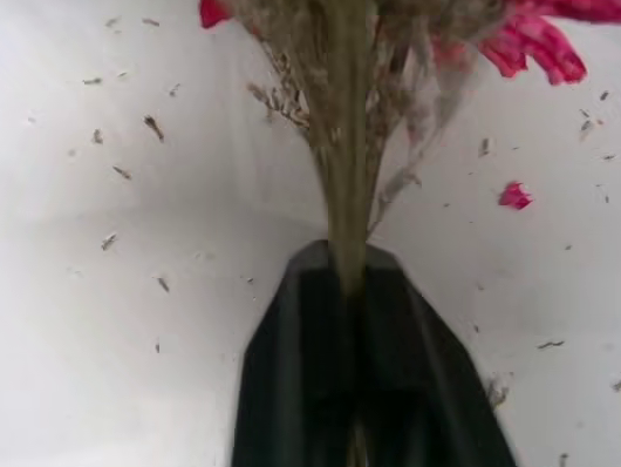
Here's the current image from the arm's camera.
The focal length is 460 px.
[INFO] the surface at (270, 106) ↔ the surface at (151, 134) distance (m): 0.029
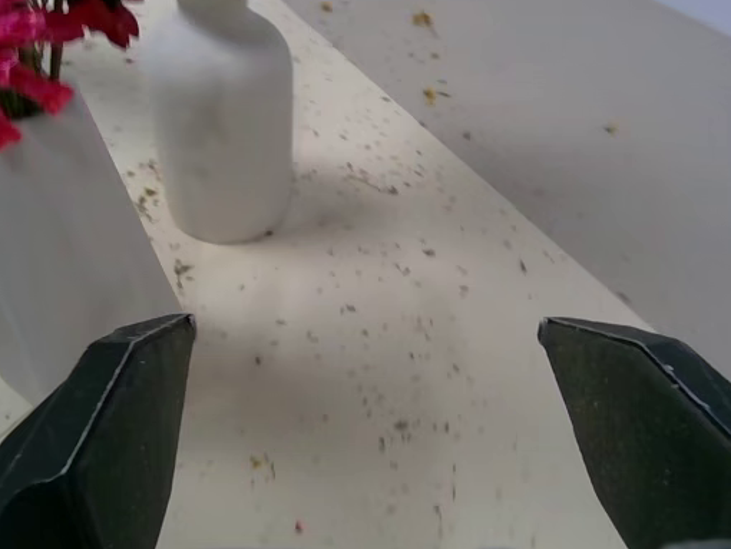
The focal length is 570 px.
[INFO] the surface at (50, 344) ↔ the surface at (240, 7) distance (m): 0.165
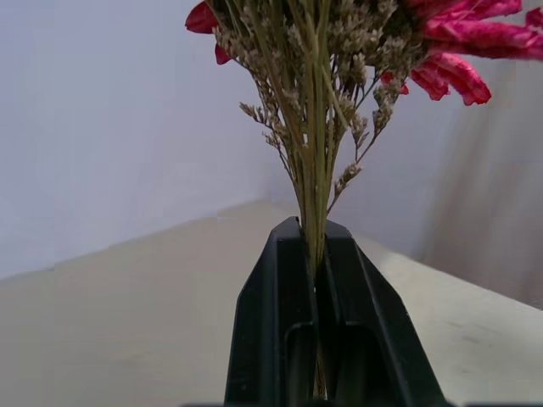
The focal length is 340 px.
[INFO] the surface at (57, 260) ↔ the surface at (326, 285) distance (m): 0.598
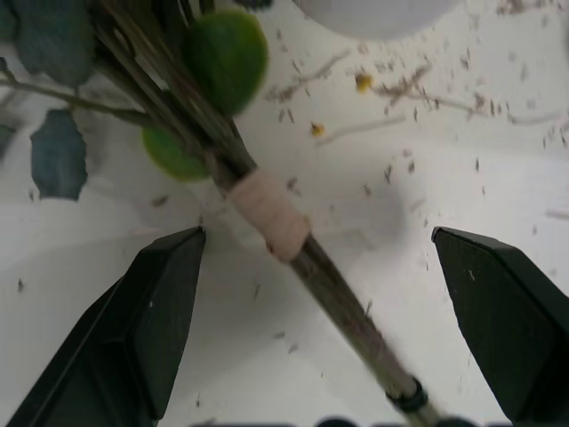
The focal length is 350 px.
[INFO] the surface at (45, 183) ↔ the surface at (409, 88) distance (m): 0.123
